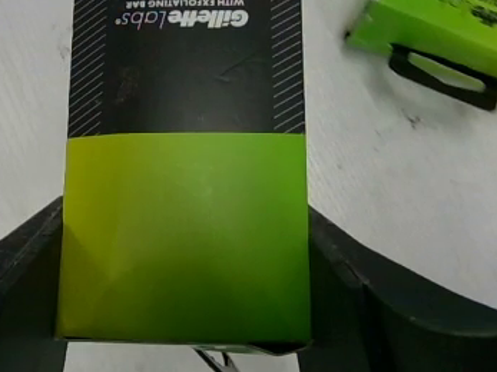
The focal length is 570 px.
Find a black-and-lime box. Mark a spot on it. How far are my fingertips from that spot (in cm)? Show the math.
Where the fingertips would meet: at (172, 202), depth ≈ 14.9 cm
Black-and-lime box: at (184, 236), depth ≈ 11.7 cm
Forward = object depth − fingertip depth = 11.7 − 14.9 = -3.2 cm
Right of the fingertips ≈ 0.3 cm
Down from the fingertips ≈ 0.3 cm
Distance = √(forward² + right² + down²) = √((-3.2)² + 0.3² + 0.3²) = 3.2 cm
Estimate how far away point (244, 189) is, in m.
0.118
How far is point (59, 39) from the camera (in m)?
0.306
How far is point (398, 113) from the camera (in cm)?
29.2
